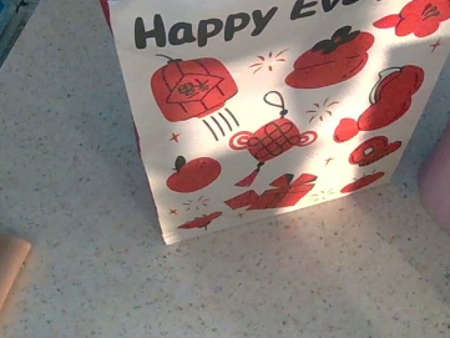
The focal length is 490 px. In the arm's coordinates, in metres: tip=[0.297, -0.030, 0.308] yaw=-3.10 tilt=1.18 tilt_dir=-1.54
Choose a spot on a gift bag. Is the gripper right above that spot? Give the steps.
Gift bag: at (282, 51)
Going straight down, the gripper lands: below the image
Error right in the image ≈ 0.030 m
Error up in the image ≈ 0.154 m
Image right, in the arm's axes = (cos(yaw), sin(yaw)) = (cos(-3.10), sin(-3.10)) = (-0.999, -0.042)
Image up, in the arm's axes = (-sin(yaw), cos(yaw)) = (0.042, -0.999)
Move = error right * image right + error up * image up = 0.030 * (-0.999, -0.042) + 0.154 * (0.042, -0.999) = (-0.024, -0.155) m
Goal = tip + move = (0.297, -0.030) + (-0.024, -0.155) = (0.273, -0.185) m
Distance to move = sqrt((-0.024)^2 + (-0.155)^2) = 0.157 m
Lined up (within 0.02 m)? 0.157 >= 0.02, so no
